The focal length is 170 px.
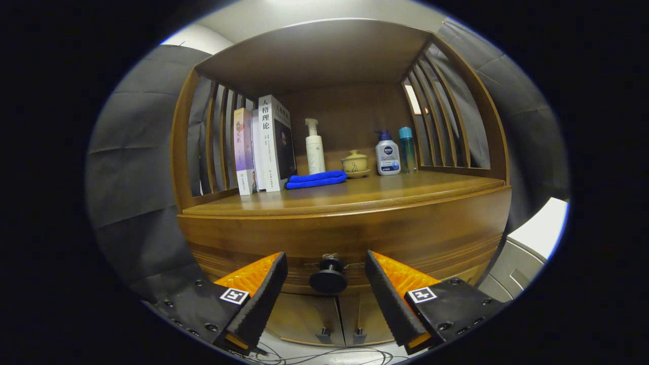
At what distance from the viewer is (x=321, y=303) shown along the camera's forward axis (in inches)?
6.92

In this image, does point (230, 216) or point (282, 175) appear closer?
point (230, 216)

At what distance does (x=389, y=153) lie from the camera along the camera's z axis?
407 mm

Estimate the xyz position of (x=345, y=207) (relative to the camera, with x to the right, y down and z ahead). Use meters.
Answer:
(0.018, 0.022, 0.172)

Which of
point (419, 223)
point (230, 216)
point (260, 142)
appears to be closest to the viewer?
point (419, 223)

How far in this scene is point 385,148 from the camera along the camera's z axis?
1.330 ft

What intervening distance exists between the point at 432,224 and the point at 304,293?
0.19m

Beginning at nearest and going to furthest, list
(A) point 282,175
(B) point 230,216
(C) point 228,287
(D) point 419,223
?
1. (C) point 228,287
2. (D) point 419,223
3. (B) point 230,216
4. (A) point 282,175

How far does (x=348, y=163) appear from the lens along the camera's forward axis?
425 mm

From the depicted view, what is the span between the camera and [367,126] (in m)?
0.48

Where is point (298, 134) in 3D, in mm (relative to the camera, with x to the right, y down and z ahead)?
(-96, -206, 508)

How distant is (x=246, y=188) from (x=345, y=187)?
0.728 ft

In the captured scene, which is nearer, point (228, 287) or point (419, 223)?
point (228, 287)

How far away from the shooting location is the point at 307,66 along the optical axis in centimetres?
32.6

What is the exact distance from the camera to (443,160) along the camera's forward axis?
1.074 feet

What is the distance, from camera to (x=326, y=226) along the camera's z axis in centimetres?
17.1

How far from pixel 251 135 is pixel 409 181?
36.8 cm

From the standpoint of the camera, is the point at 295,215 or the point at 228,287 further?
the point at 295,215

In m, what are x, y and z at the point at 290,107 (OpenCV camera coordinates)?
(-0.127, -0.323, 0.496)

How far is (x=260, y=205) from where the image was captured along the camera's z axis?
0.728 feet

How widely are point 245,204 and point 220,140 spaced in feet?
0.78

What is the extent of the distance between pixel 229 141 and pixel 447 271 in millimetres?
550

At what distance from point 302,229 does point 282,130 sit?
1.097 ft
